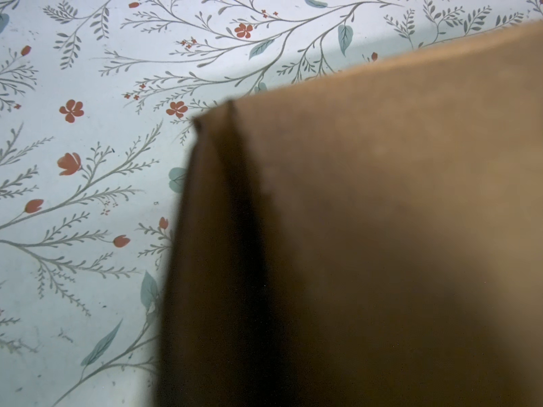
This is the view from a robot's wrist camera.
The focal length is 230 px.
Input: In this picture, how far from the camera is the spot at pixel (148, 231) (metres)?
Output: ~0.157 m
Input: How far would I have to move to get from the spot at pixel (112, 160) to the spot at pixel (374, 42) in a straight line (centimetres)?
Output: ~23.6 cm
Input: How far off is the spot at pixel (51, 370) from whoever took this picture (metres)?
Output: ~0.136 m
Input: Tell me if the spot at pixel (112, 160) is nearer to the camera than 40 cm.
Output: Yes
